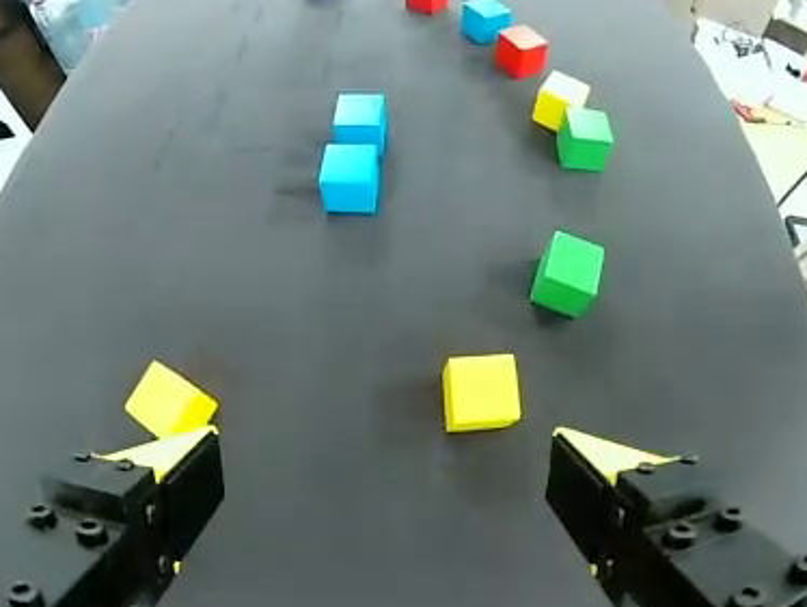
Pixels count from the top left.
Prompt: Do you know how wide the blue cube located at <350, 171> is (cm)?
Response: 3.4 cm

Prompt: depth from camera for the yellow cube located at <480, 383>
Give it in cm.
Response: 19.3 cm

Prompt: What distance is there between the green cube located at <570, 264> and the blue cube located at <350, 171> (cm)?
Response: 13.0 cm

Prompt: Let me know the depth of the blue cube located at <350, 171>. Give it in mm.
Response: 251 mm

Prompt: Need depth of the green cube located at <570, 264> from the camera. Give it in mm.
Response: 219 mm

